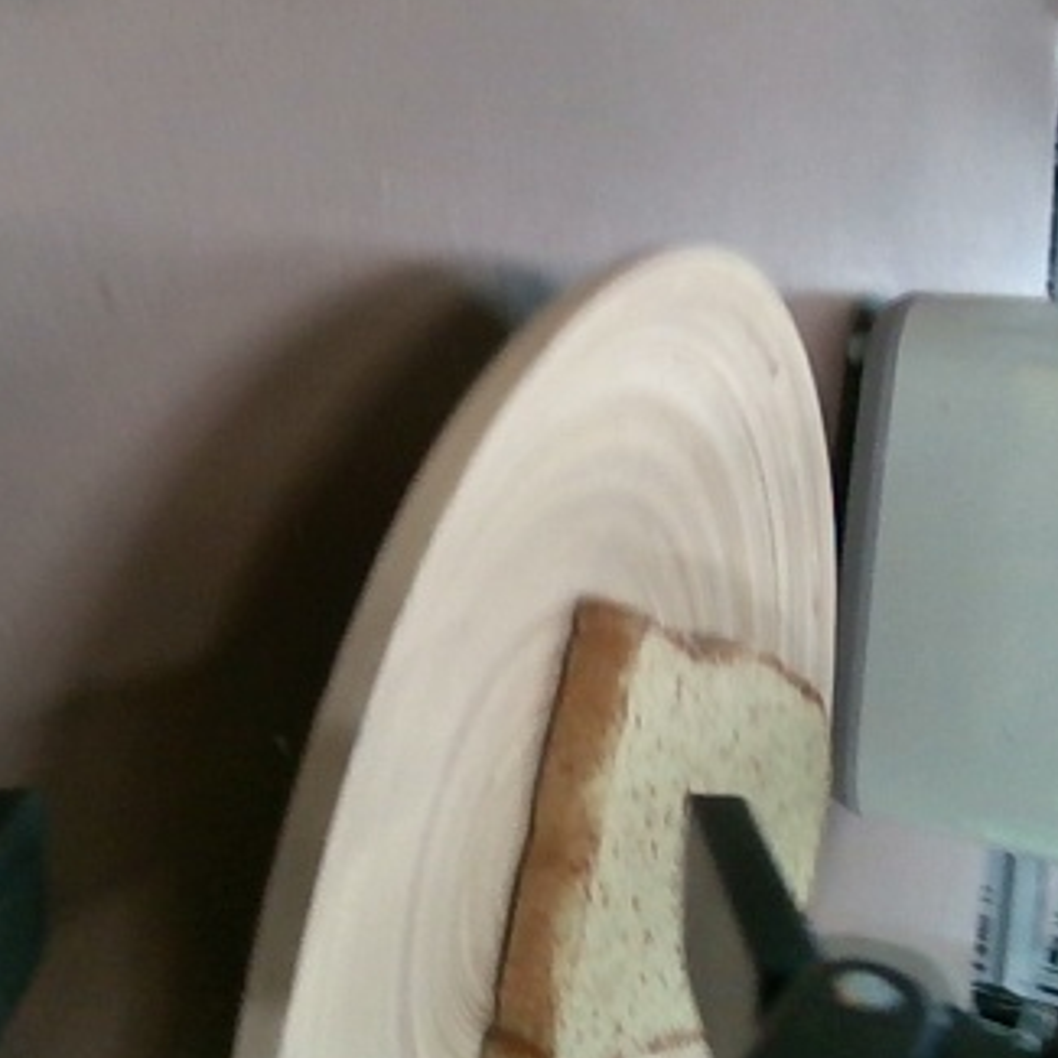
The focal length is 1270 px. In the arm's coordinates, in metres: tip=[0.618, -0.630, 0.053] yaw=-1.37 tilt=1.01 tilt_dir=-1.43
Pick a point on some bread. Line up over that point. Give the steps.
Bread: at (665, 714)
Spot straight below the gripper: (63, 786)
Offset right in the picture ≈ 0.130 m
Offset up in the picture ≈ -0.024 m, after correcting for the viewing angle (in raw pixels, the point is above the landing spot)
Picture right, in the arm's axes = (cos(yaw), sin(yaw)) = (cos(-1.37), sin(-1.37)) = (0.199, -0.980)
Picture up, in the arm's axes = (-sin(yaw), cos(yaw)) = (0.980, 0.199)
Move = offset right × picture right + offset up × picture up = 0.130 × (0.199, -0.980) + (-0.024) × (0.980, 0.199) = (0.002, -0.132) m
New position = tip + move = (0.618, -0.630) + (0.002, -0.132) = (0.620, -0.762) m
Length of the move = √(0.002² + (-0.132)²) = 0.132 m
Lined up before the move (within 0.02 m)? 0.132 ≥ 0.02, so no
